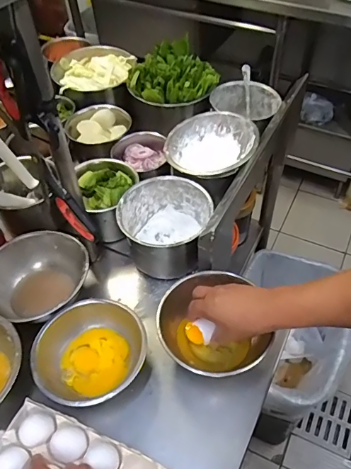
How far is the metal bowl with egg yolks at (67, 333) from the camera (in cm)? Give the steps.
Opposite edges: (30, 352), (147, 352)
Real size ≈ 16.8 cm
Size in the image = 147 − 30 = 117 px
Focal length ≈ 410 px
Depth = focal length × real size ÷ size in the image = 410 × 16.8 ÷ 117 = 58.9 cm
